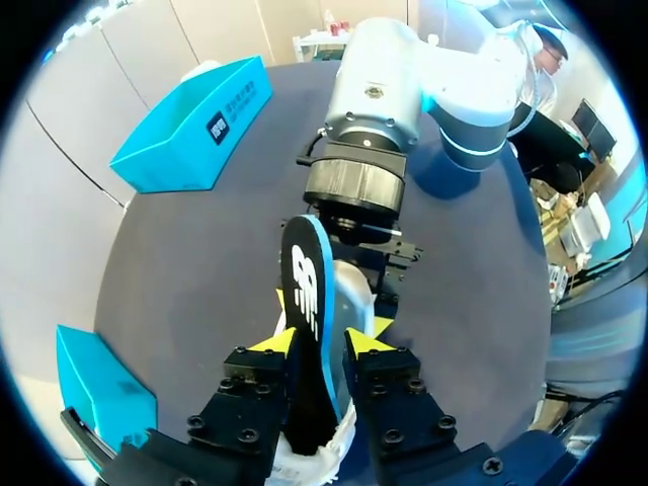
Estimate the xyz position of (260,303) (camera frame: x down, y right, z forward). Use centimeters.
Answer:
(7.3, -8.1, 26.8)

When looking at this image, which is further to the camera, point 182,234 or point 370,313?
point 182,234

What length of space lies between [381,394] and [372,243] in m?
0.130

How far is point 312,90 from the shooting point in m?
0.468

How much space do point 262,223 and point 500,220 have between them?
15.45 inches

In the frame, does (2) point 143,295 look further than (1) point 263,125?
No

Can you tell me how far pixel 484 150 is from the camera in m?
0.182

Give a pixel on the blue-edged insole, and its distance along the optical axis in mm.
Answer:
(306,294), 115 mm

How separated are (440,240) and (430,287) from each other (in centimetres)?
7.0

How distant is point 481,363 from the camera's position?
0.194m

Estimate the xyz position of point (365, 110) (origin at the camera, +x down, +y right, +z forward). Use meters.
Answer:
(-0.115, 0.036, 0.151)

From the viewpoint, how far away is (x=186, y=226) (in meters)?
0.338

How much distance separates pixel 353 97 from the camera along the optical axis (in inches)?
6.00

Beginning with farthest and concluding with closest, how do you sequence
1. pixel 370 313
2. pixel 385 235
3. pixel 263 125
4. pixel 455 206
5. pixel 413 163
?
pixel 263 125 → pixel 413 163 → pixel 455 206 → pixel 385 235 → pixel 370 313

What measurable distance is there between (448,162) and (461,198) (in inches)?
3.25

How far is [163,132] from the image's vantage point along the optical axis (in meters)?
0.432

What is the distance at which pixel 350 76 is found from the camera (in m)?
0.152

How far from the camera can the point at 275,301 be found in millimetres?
267
